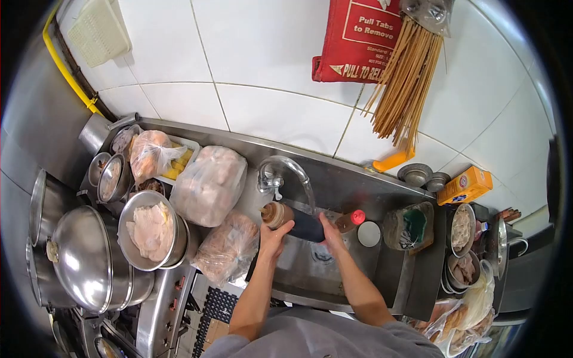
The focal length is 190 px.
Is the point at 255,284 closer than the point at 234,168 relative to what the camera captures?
Yes

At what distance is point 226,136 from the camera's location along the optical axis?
1.738 ft

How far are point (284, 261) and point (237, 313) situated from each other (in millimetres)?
356

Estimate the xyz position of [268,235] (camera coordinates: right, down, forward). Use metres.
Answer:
(-0.025, 0.133, 0.431)

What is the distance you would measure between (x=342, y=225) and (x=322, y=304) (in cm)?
31.2

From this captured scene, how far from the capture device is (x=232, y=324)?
0.320 m

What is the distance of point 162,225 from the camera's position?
0.339 m

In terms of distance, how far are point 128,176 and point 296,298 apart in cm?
67.5

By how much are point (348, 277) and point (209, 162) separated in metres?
0.491

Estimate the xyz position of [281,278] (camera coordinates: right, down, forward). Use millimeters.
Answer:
(9, 387, 656)

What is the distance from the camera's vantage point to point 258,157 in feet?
1.887

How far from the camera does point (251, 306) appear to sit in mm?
357

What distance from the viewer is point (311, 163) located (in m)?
0.499

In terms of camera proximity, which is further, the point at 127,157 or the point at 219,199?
the point at 127,157

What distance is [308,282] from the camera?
25.70 inches

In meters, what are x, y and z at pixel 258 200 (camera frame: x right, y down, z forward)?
(-0.065, 0.063, 0.575)

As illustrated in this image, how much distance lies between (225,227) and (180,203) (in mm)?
141

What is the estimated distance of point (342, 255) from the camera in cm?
45.2

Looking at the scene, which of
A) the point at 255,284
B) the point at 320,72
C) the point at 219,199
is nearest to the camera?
the point at 320,72

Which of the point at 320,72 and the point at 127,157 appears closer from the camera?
the point at 320,72

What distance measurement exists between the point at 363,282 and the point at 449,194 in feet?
1.164

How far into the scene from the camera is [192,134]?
553 millimetres

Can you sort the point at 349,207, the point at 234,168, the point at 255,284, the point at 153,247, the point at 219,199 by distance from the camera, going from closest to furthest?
the point at 153,247, the point at 255,284, the point at 219,199, the point at 234,168, the point at 349,207
